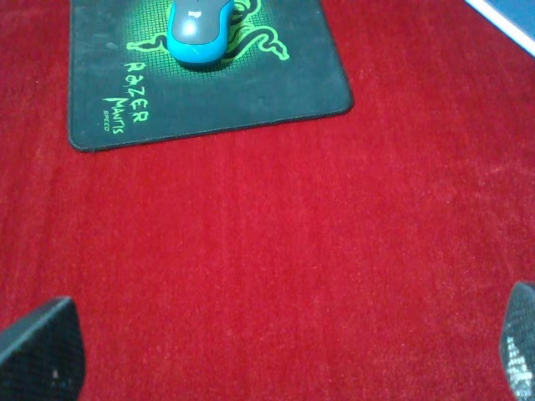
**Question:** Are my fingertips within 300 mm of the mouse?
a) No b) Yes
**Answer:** a

